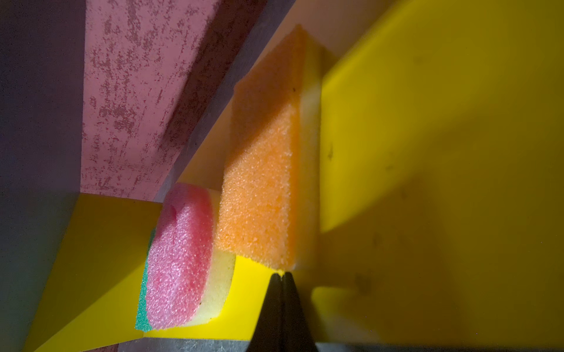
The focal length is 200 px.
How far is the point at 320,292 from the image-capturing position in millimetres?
83

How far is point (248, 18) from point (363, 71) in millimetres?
250

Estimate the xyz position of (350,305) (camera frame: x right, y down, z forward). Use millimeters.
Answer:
(27, 47, 73)

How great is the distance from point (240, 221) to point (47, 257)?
0.290m

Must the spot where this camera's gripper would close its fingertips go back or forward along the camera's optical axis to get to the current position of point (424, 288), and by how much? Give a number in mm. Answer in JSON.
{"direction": "back", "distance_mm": 37}

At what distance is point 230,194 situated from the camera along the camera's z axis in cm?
12.1

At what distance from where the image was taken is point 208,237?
0.446ft

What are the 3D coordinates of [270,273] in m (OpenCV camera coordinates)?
(-0.004, 0.054, 0.111)

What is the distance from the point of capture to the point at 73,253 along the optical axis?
0.279m

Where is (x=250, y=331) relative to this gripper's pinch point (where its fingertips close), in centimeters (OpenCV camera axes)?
(-1.5, 3.7, 2.0)

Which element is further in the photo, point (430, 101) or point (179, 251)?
point (179, 251)

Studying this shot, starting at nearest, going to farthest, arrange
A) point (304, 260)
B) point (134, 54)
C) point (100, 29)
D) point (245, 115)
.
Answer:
point (304, 260), point (245, 115), point (100, 29), point (134, 54)

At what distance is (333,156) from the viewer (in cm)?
9.1

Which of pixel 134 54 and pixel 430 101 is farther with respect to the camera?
pixel 134 54

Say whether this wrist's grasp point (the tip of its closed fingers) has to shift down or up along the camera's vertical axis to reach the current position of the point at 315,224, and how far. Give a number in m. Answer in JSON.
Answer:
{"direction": "up", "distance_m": 0.028}

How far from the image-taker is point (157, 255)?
0.164 metres

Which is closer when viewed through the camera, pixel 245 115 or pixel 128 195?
pixel 245 115

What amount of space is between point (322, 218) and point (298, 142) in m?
0.034

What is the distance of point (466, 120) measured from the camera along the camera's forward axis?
0.191ft

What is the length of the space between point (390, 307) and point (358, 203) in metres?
0.033

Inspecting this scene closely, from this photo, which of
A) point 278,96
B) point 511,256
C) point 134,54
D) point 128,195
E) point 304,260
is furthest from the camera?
point 128,195

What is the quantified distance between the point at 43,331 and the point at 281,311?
0.355m

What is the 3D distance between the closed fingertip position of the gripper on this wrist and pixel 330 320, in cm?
2.8

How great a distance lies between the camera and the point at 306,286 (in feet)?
0.292

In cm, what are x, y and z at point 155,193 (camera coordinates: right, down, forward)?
(-37.7, 6.6, 61.0)

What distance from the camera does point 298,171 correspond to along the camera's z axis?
0.087 meters

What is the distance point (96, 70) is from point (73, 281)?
0.281 metres
